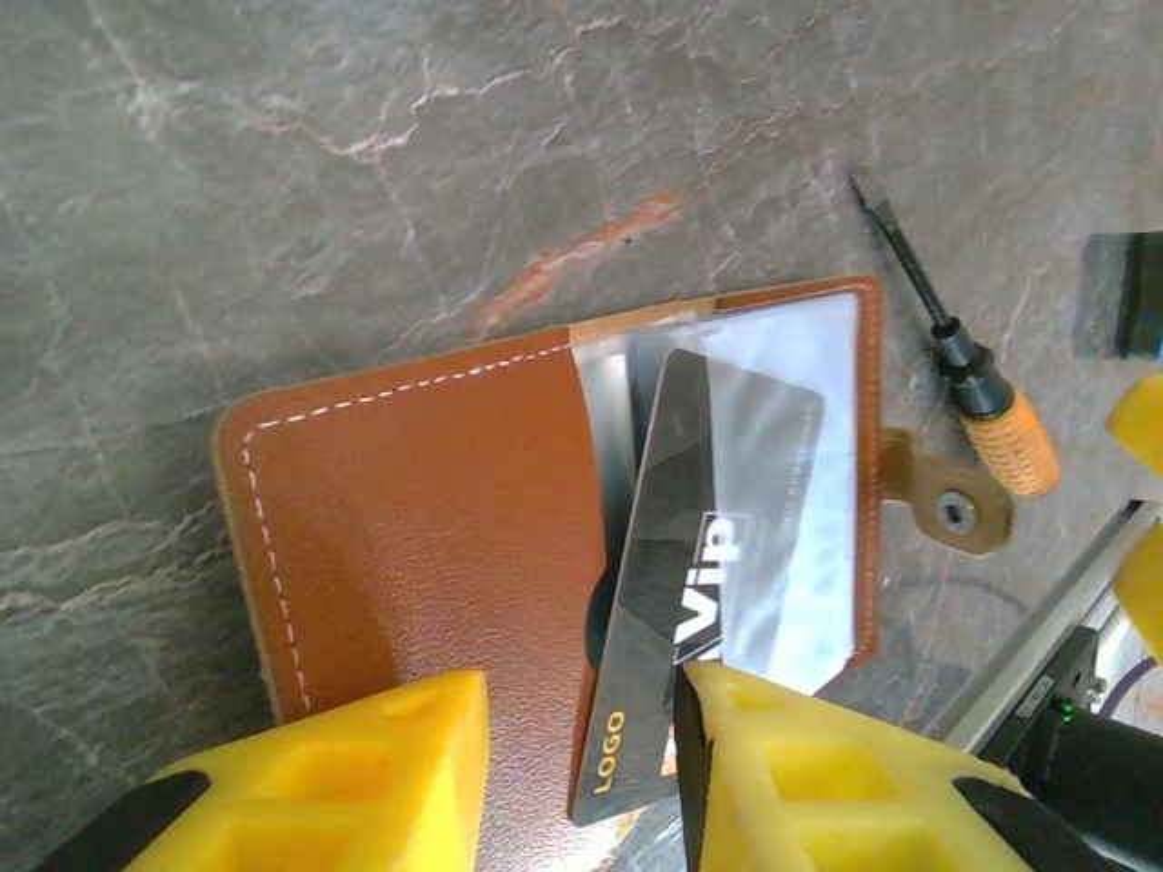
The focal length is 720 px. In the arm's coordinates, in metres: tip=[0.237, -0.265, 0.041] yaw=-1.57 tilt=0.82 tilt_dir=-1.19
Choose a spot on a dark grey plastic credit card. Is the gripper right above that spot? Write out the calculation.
Dark grey plastic credit card: at (733, 435)
Spot straight below the gripper: (499, 658)
Error right in the image ≈ 0.056 m
Error up in the image ≈ 0.027 m
Image right, in the arm's axes = (cos(yaw), sin(yaw)) = (cos(-1.57), sin(-1.57)) = (0.001, -1.000)
Image up, in the arm's axes = (-sin(yaw), cos(yaw)) = (1.000, 0.001)
Move = error right × image right + error up × image up = 0.056 × (0.001, -1.000) + 0.027 × (1.000, 0.001) = (0.027, -0.056) m
New position = tip + move = (0.237, -0.265) + (0.027, -0.056) = (0.264, -0.321) m
Distance to move = √(0.027² + (-0.056)²) = 0.062 m
Lined up (within 0.02 m)? 0.062 ≥ 0.02, so no
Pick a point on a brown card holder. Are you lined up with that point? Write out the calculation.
Brown card holder: at (413, 504)
Spot straight below the gripper: (499, 658)
Error right in the image ≈ -0.013 m
Error up in the image ≈ 0.027 m
Image right, in the arm's axes = (cos(yaw), sin(yaw)) = (cos(-1.57), sin(-1.57)) = (0.001, -1.000)
Image up, in the arm's axes = (-sin(yaw), cos(yaw)) = (1.000, 0.001)
Move = error right × image right + error up × image up = -0.013 × (0.001, -1.000) + 0.027 × (1.000, 0.001) = (0.027, 0.013) m
New position = tip + move = (0.237, -0.265) + (0.027, 0.013) = (0.264, -0.252) m
Distance to move = √(0.027² + 0.013²) = 0.030 m
Lined up (within 0.02 m)? 0.030 ≥ 0.02, so no
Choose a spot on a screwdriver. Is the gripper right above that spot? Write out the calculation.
Screwdriver: at (1007, 435)
Spot straight below the gripper: (499, 658)
Error right in the image ≈ 0.208 m
Error up in the image ≈ 0.007 m
Image right, in the arm's axes = (cos(yaw), sin(yaw)) = (cos(-1.57), sin(-1.57)) = (0.001, -1.000)
Image up, in the arm's axes = (-sin(yaw), cos(yaw)) = (1.000, 0.001)
Move = error right × image right + error up × image up = 0.208 × (0.001, -1.000) + 0.007 × (1.000, 0.001) = (0.007, -0.208) m
New position = tip + move = (0.237, -0.265) + (0.007, -0.208) = (0.244, -0.473) m
Distance to move = √(0.007² + (-0.208)²) = 0.208 m
Lined up (within 0.02 m)? 0.208 ≥ 0.02, so no
